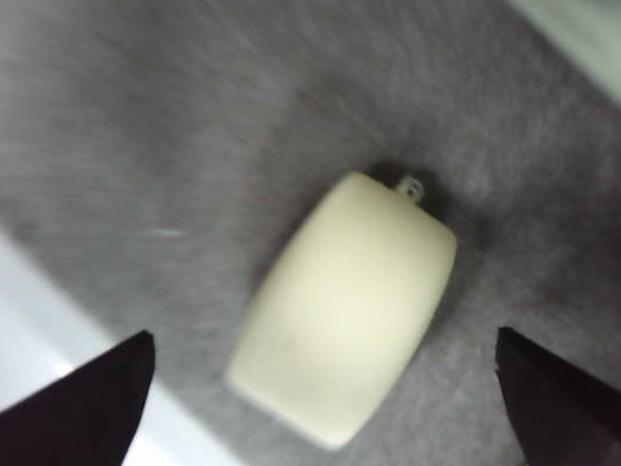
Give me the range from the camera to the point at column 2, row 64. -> 16.6 centimeters
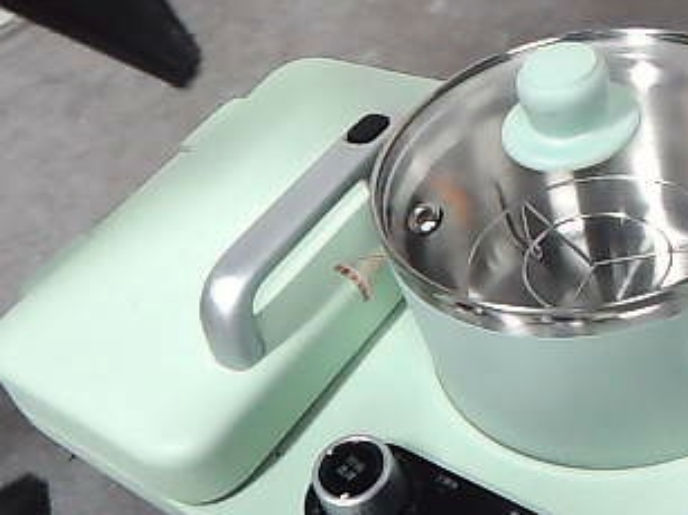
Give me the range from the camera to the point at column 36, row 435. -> 56.6 centimeters
